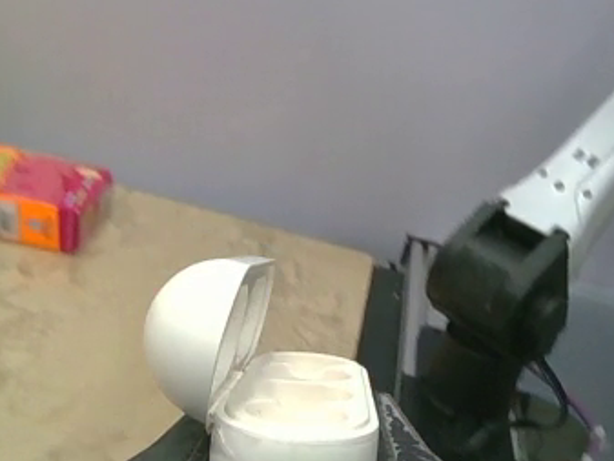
pixel x=540, y=390/pixel x=186, y=57 closer to camera - pixel x=540, y=390
spatial distance pixel x=540, y=390 to pixel x=57, y=378 - 0.367 m
measured depth of pixel x=576, y=438 - 0.503 m
